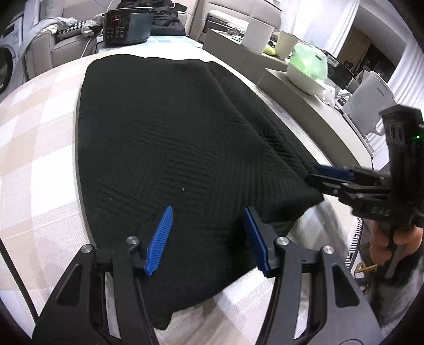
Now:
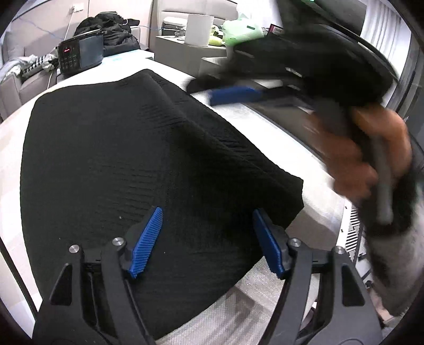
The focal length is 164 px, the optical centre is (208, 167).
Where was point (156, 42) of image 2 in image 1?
[208, 34]
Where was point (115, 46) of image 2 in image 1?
[162, 27]
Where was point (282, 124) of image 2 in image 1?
[324, 149]
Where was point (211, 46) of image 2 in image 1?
[265, 54]
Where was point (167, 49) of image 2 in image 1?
[221, 44]
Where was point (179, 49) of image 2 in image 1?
[234, 48]
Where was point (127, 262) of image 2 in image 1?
on the gripper
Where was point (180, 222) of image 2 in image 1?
[269, 219]
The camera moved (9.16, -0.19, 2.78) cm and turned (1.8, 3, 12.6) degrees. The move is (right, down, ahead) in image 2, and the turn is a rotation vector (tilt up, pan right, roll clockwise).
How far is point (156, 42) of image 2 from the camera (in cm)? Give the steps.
Match in image 1: (208, 34)
Lens distortion: too large to triangulate
Depth by eye ≈ 65.0 cm
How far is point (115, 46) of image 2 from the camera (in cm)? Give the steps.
Match in image 1: (162, 27)
Lens distortion: too large to triangulate
Depth by eye ≈ 79.0 cm
